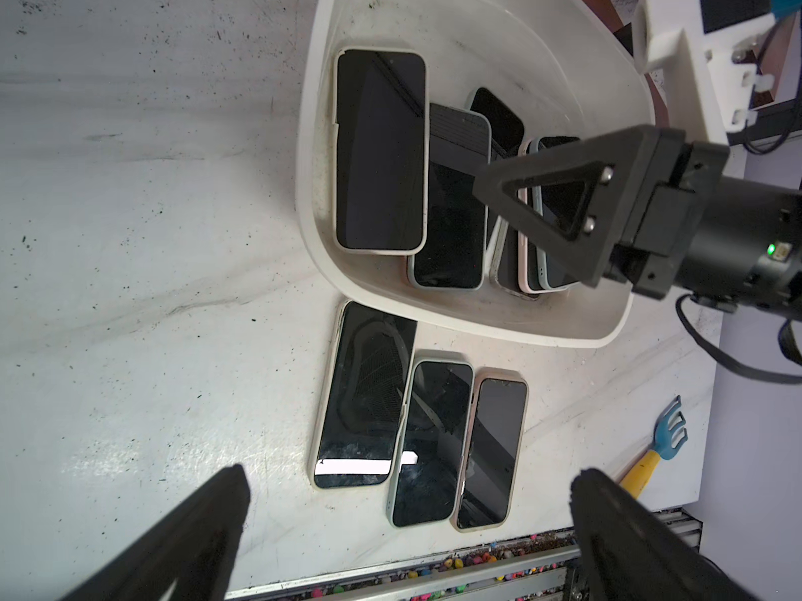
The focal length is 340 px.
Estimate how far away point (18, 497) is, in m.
0.196
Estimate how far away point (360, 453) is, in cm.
28.8
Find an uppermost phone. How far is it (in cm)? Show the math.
Position in the image: (380, 76)
Opposite edges: (336, 151), (427, 151)
Size in pixels = 427 - 336 = 91 px
Real size ≈ 7.2 cm
Distance = focal length * real size / size in pixels = 340 * 7.2 / 91 = 26.9 cm
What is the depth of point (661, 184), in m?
0.143
